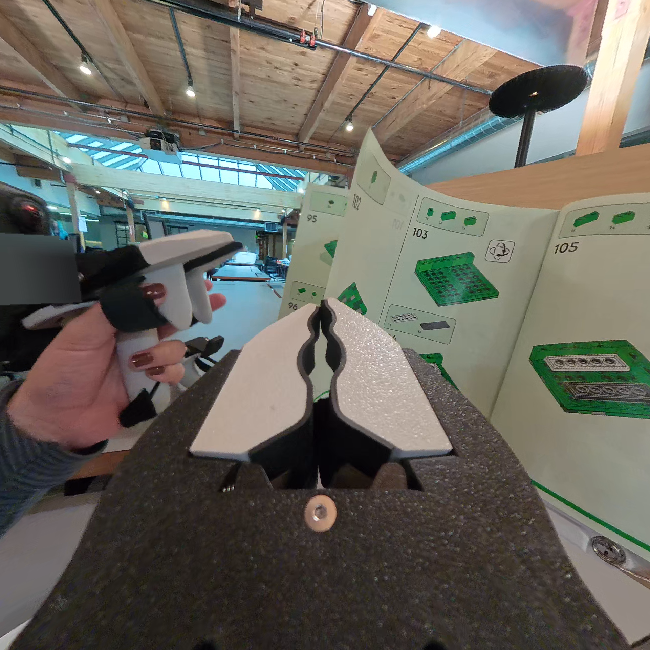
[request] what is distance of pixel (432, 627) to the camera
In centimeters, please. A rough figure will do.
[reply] 4 centimeters from the camera.
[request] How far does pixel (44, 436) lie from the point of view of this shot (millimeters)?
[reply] About 163 millimeters from the camera.
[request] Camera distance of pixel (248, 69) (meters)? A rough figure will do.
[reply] About 3.65 meters.
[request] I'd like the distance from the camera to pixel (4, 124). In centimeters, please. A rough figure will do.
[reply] I'd say 423 centimeters.
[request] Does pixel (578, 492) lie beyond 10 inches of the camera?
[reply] no
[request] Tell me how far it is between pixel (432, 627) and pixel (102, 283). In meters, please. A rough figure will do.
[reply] Straight line: 0.21 meters.
